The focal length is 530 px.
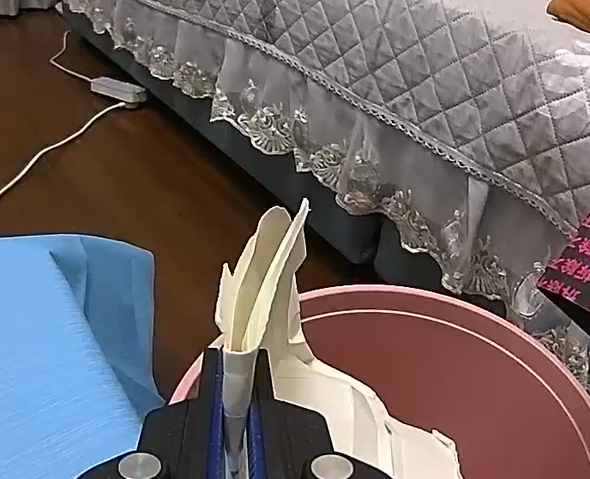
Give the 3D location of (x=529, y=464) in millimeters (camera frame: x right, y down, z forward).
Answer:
(159, 147, 303)

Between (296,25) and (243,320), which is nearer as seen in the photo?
(243,320)

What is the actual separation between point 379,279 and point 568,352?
1.152 ft

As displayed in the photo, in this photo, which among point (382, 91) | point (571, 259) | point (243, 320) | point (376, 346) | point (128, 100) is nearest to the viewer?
point (243, 320)

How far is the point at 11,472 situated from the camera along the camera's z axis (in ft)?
0.549

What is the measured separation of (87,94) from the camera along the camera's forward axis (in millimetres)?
1160

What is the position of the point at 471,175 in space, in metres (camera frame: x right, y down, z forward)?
(0.169, -0.060, 0.484)

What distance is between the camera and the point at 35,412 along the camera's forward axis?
191 millimetres

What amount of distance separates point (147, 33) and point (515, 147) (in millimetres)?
783

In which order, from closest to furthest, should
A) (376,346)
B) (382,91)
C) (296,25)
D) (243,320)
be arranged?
(243,320)
(376,346)
(382,91)
(296,25)

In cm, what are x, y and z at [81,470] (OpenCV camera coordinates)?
(-8.0, 8.9, 17.6)

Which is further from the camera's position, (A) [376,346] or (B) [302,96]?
(B) [302,96]

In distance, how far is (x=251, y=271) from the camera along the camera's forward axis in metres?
0.125

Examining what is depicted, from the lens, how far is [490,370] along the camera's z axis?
1.068 ft

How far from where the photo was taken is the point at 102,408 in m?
0.200

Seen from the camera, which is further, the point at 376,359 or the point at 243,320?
the point at 376,359

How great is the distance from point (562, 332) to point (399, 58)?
310 mm

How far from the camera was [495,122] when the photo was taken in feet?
1.455

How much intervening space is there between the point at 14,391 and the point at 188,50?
0.750 meters

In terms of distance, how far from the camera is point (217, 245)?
0.783 m

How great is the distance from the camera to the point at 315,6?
57.9 centimetres

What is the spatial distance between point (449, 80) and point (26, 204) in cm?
68.6

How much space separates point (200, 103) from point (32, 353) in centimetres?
73.7
